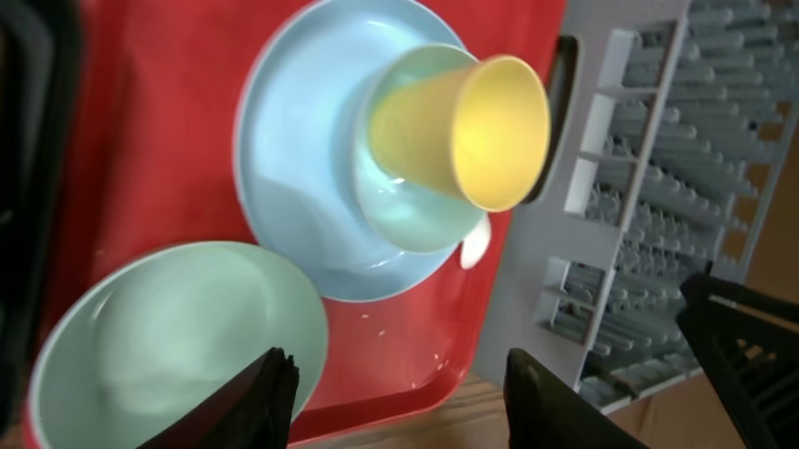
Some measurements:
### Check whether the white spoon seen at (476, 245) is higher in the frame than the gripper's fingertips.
Yes.

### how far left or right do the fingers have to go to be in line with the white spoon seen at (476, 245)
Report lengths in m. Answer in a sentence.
Lining my fingers up with the white spoon seen at (476, 245) takes a sideways move of 0.064 m to the right.

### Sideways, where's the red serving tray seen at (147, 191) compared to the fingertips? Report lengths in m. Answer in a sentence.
I need to move sideways to line up with the red serving tray seen at (147, 191), and the move is 0.119 m to the left.

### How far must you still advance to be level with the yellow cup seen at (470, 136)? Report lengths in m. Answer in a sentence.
Only counting the approach direction, the yellow cup seen at (470, 136) is forward of the fingertip plane by 0.184 m.

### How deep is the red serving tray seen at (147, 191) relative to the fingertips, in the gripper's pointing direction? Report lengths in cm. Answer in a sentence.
Measured along the approach axis, the fingertips are short of the red serving tray seen at (147, 191) by 10.7 cm.

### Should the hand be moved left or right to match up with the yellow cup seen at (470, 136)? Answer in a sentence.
From the hand's current position, the yellow cup seen at (470, 136) is to the right.

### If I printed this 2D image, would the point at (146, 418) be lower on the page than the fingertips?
Yes.

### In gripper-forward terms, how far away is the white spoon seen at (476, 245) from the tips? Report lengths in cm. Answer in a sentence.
Only counting the approach direction, the white spoon seen at (476, 245) is forward of the fingertip plane by 22.6 cm.

